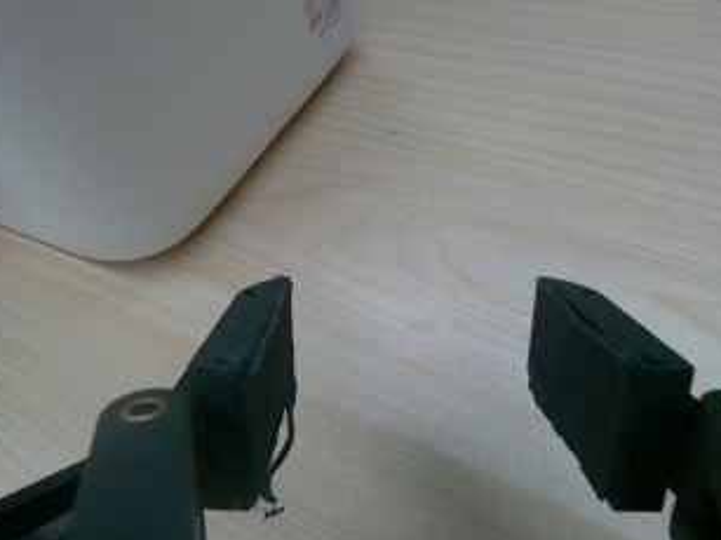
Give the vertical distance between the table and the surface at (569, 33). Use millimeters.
0 mm.
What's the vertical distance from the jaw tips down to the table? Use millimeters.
42 mm.
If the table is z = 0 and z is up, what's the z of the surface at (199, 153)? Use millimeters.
33 mm.
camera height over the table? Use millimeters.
139 mm.
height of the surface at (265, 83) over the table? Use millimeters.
34 mm.
